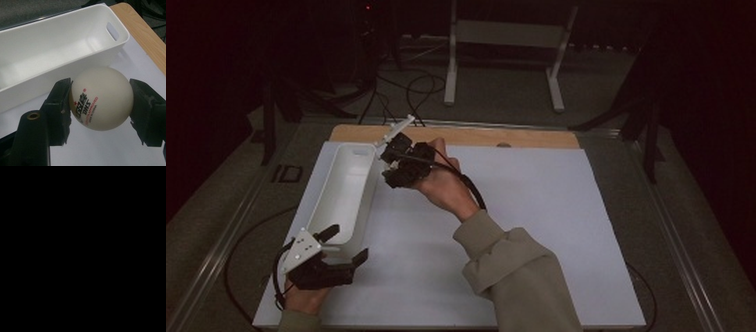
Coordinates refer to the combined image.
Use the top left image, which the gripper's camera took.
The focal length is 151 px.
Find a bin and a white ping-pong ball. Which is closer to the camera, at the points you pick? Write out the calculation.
Bin: at (32, 52), depth ≈ 30.7 cm
White ping-pong ball: at (101, 99), depth ≈ 7.9 cm
Comparison: 7.9 < 30.7
Closer to the camera: white ping-pong ball
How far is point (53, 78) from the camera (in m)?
0.245
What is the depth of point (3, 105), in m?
0.241
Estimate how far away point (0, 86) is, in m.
0.291
